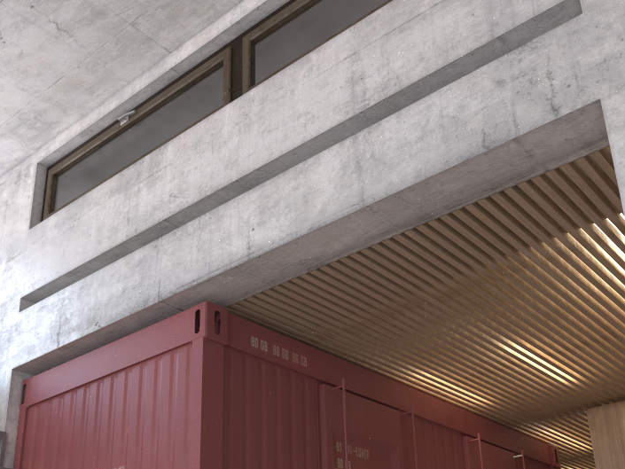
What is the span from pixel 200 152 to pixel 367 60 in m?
1.28

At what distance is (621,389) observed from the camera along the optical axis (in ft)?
21.0

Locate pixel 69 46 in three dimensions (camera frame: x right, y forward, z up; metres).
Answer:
(-1.62, 5.54, 1.23)

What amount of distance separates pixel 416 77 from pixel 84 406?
293cm

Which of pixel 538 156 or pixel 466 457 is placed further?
pixel 466 457

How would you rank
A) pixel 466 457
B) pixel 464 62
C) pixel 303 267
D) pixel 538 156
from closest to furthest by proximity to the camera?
pixel 538 156 < pixel 464 62 < pixel 303 267 < pixel 466 457

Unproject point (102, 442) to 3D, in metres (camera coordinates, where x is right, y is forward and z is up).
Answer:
(-1.29, 4.72, -1.28)

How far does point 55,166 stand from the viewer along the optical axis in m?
6.35

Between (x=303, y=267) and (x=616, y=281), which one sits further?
(x=616, y=281)

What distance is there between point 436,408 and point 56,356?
293 centimetres

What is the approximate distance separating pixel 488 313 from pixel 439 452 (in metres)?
1.63

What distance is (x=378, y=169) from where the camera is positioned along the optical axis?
12.6 feet

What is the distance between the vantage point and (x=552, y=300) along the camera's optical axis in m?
4.79

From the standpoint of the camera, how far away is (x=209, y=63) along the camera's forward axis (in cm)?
536

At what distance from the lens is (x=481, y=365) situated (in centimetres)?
577

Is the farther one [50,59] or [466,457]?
[466,457]

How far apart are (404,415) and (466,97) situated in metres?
2.95

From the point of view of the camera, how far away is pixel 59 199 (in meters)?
6.17

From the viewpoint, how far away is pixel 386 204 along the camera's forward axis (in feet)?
12.5

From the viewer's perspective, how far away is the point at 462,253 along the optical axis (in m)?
4.24

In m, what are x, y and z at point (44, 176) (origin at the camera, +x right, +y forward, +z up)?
(-2.12, 6.43, 0.44)

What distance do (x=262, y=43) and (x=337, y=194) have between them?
154 cm

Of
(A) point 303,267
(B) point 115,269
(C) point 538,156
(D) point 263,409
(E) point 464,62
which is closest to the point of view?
(C) point 538,156
